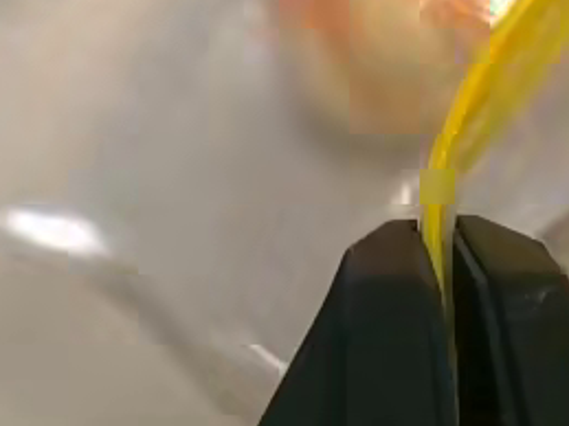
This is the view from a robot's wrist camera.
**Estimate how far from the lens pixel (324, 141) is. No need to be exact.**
Around 17 cm.

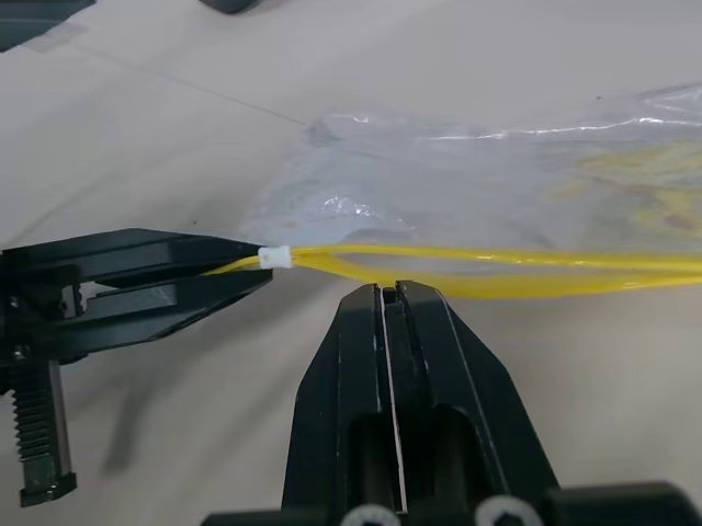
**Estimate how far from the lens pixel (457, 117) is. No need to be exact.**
Around 23 cm.

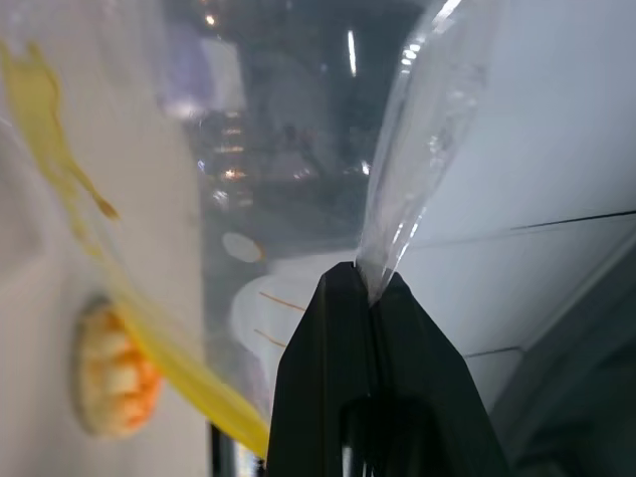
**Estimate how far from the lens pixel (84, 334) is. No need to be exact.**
Around 27 cm.

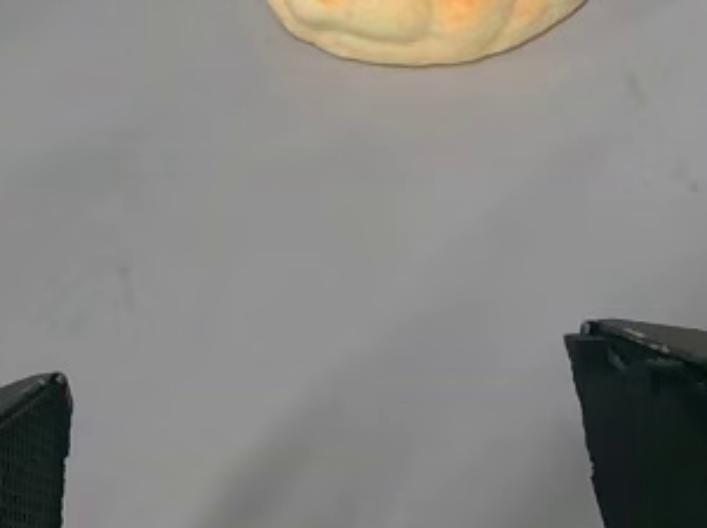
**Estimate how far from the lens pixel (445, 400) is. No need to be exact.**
Around 19 cm.

